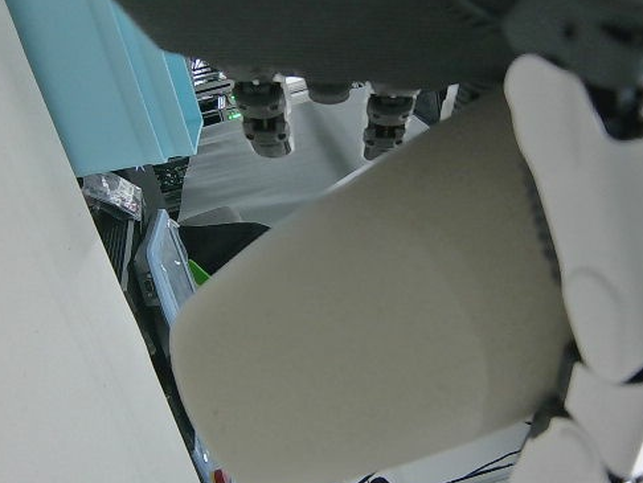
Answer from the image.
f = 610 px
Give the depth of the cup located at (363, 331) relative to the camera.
approximately 113 millimetres
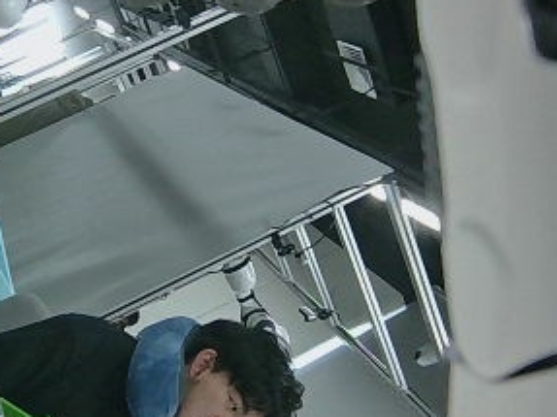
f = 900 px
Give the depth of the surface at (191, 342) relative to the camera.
approximately 1605 millimetres
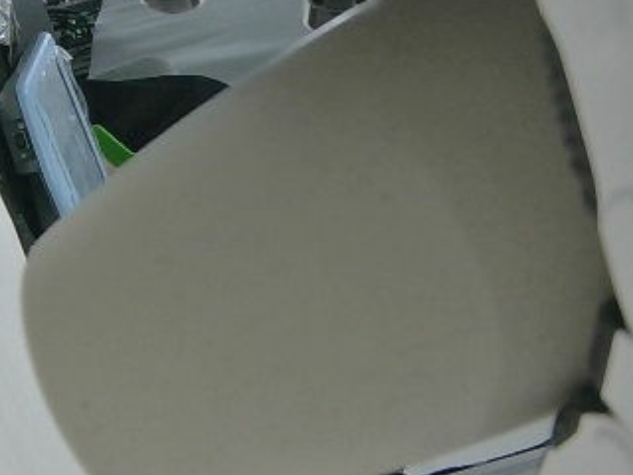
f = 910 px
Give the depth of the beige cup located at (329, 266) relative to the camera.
approximately 111 millimetres
